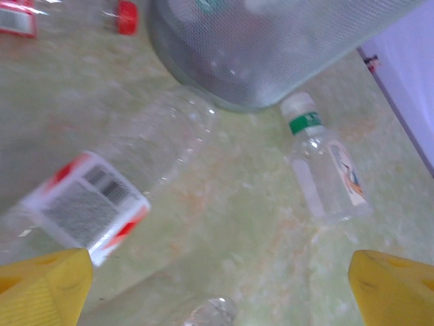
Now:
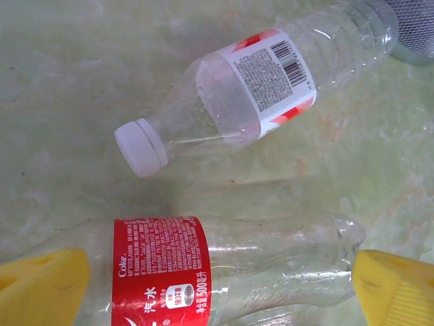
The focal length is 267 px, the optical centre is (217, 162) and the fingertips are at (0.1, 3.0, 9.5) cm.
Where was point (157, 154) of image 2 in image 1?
out of view
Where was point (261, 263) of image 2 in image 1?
out of view
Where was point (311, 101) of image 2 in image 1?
[144, 208]
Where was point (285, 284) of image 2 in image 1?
out of view
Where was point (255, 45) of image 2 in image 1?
[66, 180]
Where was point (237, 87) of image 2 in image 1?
[50, 233]
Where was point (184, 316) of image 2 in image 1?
out of view
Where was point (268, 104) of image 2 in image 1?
[92, 236]
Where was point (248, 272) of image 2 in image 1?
out of view
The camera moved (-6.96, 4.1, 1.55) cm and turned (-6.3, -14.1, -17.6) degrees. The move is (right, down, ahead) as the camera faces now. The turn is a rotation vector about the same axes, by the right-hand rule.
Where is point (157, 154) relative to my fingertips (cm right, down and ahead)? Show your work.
Match in image 1: out of view, so can't triangulate
Depth ≈ 14.7 cm
Right of the camera = (x - centre x) · depth / focal length = (157 - 217) · 14.7 / 267 = -3.3 cm
Down from the camera = (y - centre y) · depth / focal length = (154 - 162) · 14.7 / 267 = -0.4 cm
From the fingertips = (right, down, depth) - fingertips = (-3.3, -0.4, 14.7) - (0.1, 3.0, 9.5) = (-3.4, -3.4, 5.2) cm
Between the fingers? no
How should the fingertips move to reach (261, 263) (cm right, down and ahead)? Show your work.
Match in image 1: out of view, so can't triangulate
Depth ≈ 14.8 cm
Right of the camera = (x - centre x) · depth / focal length = (261 - 217) · 14.8 / 267 = 2.4 cm
Down from the camera = (y - centre y) · depth / focal length = (263 - 162) · 14.8 / 267 = 5.6 cm
From the fingertips = (right, down, depth) - fingertips = (2.4, 5.6, 14.8) - (0.1, 3.0, 9.5) = (2.3, 2.6, 5.3) cm
Between the fingers? no
